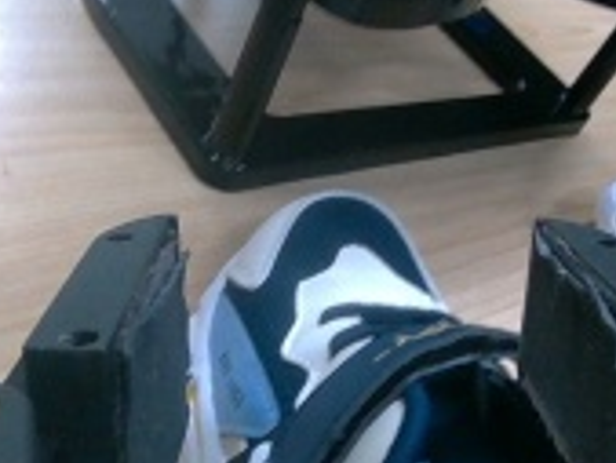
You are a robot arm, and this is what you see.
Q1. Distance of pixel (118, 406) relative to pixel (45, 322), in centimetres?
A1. 1.2cm.

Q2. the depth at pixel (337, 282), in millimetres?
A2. 236mm.

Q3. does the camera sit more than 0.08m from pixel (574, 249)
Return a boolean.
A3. True

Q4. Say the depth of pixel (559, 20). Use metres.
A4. 0.594m.

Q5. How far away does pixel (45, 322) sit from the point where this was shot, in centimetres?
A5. 8.3cm.

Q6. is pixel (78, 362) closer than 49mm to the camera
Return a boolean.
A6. False

